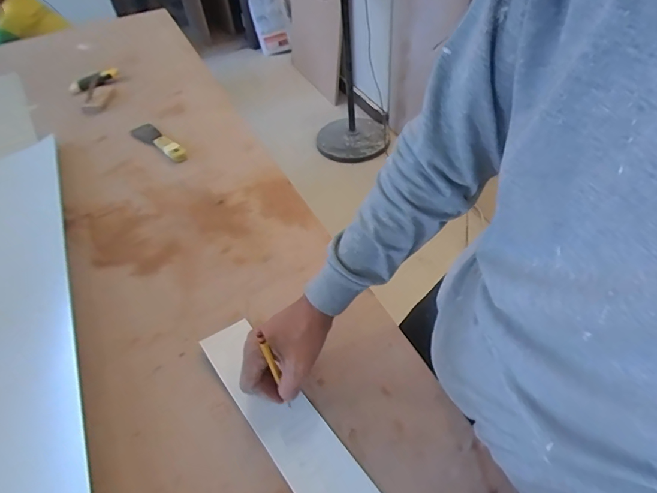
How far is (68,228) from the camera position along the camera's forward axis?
2.537ft

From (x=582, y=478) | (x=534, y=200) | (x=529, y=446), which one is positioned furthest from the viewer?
(x=529, y=446)

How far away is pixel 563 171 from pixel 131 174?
85.2 centimetres

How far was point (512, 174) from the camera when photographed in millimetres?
279

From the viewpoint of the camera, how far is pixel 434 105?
38.8cm

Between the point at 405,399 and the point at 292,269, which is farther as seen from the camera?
the point at 292,269

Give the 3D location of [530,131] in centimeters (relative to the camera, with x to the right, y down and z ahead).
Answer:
(12.3, -7.0, 25.1)

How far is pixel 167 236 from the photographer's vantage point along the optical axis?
2.438 ft

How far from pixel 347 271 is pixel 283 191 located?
0.41 m

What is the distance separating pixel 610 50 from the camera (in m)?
0.19

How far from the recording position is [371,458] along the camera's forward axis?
46.5 cm

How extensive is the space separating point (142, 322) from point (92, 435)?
0.16m

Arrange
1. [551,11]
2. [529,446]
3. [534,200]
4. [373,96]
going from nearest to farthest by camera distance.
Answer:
1. [551,11]
2. [534,200]
3. [529,446]
4. [373,96]

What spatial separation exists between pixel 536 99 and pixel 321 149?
6.792ft

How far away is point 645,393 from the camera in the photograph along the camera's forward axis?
0.23 m

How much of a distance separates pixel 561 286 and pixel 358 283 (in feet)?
0.74

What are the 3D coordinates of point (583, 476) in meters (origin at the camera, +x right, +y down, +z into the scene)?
(0.185, 0.167, 0.300)

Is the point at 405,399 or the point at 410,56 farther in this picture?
the point at 410,56

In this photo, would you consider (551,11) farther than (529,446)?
No

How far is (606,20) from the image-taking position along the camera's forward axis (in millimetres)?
187

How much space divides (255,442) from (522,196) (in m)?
0.40

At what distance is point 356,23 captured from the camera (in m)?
2.10

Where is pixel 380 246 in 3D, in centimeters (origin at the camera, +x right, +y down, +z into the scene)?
(5.6, 0.0, 44.3)
